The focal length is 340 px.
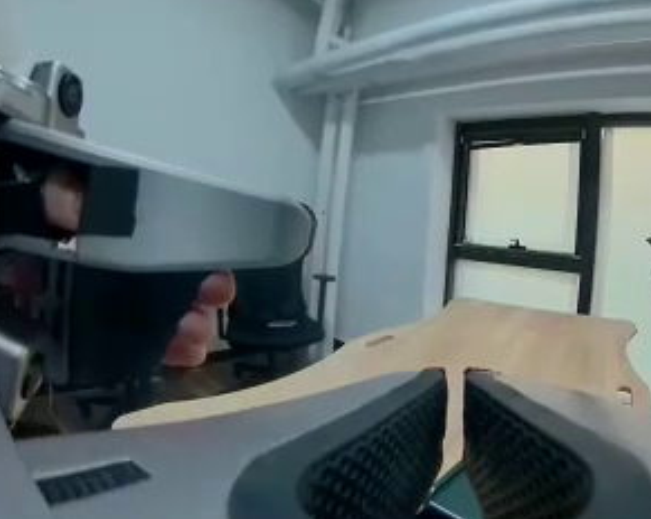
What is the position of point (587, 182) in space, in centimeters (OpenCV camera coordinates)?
(140.1, -39.1, 140.6)

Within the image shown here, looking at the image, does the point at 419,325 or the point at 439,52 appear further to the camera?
the point at 439,52

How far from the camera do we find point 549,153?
1.59 meters

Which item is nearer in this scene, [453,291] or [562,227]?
[562,227]

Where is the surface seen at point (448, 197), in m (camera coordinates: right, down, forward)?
(0.772, -0.387, 2.025)

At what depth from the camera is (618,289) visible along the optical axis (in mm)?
1389

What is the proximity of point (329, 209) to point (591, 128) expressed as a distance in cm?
175.3

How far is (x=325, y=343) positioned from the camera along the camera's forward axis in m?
2.60

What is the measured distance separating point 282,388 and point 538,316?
0.98 metres

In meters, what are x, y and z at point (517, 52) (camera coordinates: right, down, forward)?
(0.866, -1.002, 1.221)

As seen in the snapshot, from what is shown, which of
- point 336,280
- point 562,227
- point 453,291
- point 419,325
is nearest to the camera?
point 419,325

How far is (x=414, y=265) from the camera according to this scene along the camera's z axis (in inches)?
81.14

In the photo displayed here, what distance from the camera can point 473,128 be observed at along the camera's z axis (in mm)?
1914

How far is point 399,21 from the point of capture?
6.166 feet

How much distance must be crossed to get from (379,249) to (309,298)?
2.010ft

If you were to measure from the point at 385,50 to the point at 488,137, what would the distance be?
0.87m

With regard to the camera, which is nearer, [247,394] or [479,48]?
[247,394]

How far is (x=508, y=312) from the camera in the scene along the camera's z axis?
1.22 meters

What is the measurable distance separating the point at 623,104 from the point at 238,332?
7.695 feet

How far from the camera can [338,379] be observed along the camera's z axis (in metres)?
0.78

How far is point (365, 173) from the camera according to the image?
2307 mm

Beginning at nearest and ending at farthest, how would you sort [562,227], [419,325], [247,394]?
1. [247,394]
2. [419,325]
3. [562,227]

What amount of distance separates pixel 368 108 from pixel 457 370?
201.0cm
